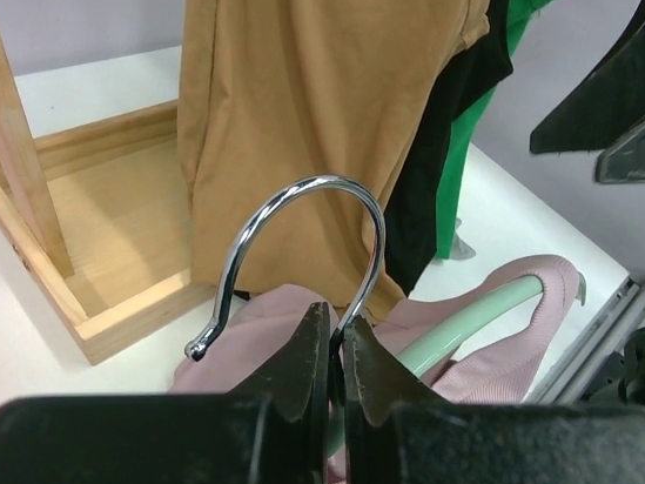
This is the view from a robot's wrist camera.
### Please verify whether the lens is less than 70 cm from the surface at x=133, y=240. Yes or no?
Yes

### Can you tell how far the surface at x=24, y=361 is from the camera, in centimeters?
39.3

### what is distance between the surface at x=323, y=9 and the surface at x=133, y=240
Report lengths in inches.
11.7

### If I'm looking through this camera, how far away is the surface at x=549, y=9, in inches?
24.8

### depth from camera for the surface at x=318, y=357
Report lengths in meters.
0.097

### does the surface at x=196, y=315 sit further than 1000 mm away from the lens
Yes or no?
No

